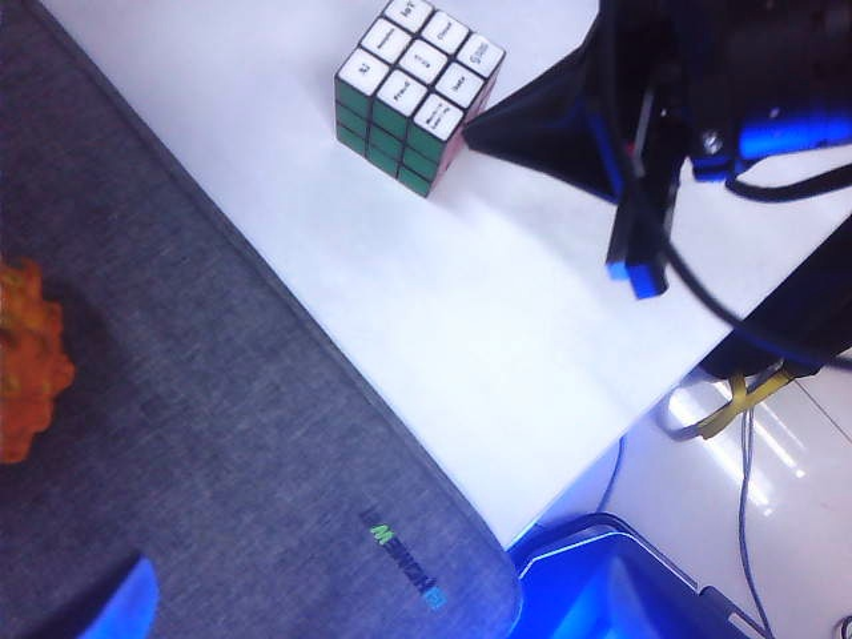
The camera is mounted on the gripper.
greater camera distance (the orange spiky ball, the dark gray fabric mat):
the dark gray fabric mat
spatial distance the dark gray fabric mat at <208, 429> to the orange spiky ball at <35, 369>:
6.8 cm
